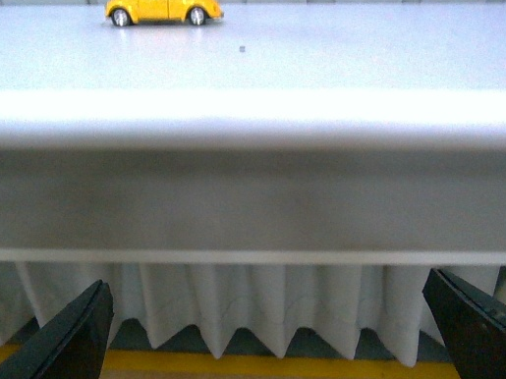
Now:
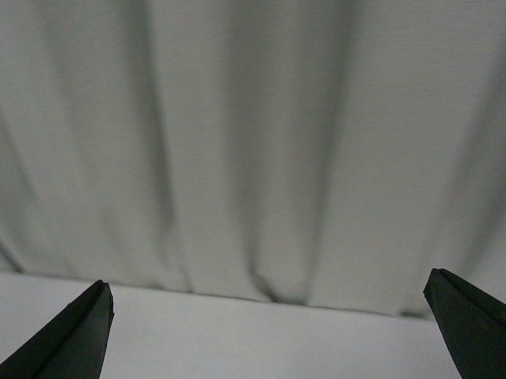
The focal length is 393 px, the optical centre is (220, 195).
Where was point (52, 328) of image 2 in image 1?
on the gripper
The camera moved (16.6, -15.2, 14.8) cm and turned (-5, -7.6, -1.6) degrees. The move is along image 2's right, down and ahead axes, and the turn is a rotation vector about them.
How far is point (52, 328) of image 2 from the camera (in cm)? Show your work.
Same point in image 1: it moves with the camera, so can't triangulate
Estimated depth ~ 8.2 cm
